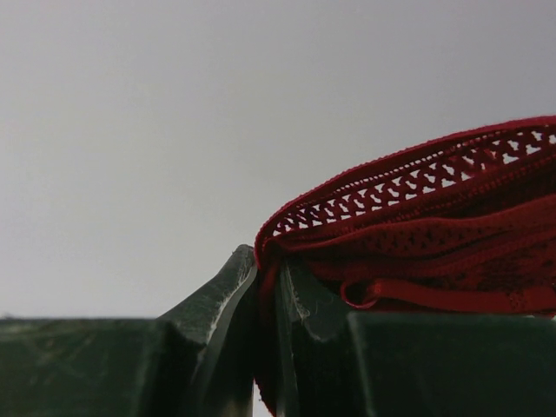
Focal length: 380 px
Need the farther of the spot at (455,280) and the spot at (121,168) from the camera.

spot at (121,168)

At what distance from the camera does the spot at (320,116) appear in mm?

328

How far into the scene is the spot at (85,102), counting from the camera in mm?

378

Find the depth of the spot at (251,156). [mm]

365

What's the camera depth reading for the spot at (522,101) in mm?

297

